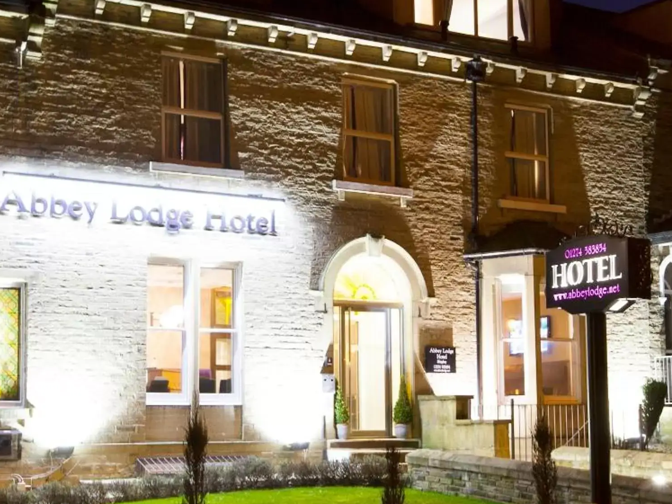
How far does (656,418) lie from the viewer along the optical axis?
2157 centimetres

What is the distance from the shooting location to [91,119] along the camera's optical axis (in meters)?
18.5

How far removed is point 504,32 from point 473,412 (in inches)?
287

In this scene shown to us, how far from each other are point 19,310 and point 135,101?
363cm

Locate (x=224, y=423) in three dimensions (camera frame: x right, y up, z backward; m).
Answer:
(-1.73, -2.66, -19.29)

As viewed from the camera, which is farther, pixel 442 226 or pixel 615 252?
pixel 442 226

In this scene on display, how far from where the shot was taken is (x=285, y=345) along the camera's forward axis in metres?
19.9

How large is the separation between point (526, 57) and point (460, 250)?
12.3ft

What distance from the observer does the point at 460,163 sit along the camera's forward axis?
22.1m

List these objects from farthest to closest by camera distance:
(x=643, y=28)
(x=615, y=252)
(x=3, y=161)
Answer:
(x=643, y=28), (x=3, y=161), (x=615, y=252)

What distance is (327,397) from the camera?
792 inches

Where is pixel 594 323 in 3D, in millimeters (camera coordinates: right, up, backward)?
(2367, -650, -11440)

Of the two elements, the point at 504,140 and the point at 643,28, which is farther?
the point at 643,28

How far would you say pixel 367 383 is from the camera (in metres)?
21.5

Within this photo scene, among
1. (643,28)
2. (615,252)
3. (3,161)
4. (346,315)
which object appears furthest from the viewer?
(643,28)

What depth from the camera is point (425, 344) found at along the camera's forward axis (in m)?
21.2

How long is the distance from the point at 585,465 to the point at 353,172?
20.4 ft

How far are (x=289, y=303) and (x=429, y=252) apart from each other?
116 inches

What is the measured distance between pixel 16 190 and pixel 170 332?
132 inches

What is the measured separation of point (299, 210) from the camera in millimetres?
20193

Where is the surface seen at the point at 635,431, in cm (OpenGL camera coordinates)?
(542, -325, -2263)

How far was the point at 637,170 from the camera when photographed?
24132 millimetres

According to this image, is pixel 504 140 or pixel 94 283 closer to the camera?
pixel 94 283
